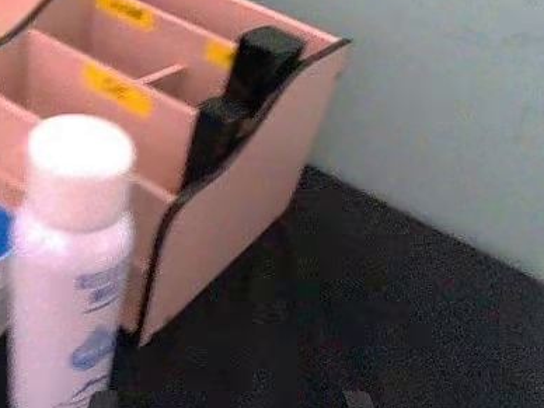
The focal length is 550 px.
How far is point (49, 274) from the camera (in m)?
0.190
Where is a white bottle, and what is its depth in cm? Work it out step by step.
Pixel: (72, 230)
Endpoints: (9, 271), (127, 277)
Span in the image = sqrt((127 - 9)**2 + (277 - 271)**2) = 118 px
Real span ~ 4.2 cm
Depth = focal length * real span / span in the image = 550 * 4.2 / 118 = 19.6 cm
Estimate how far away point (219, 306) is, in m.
0.339
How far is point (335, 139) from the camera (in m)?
0.494
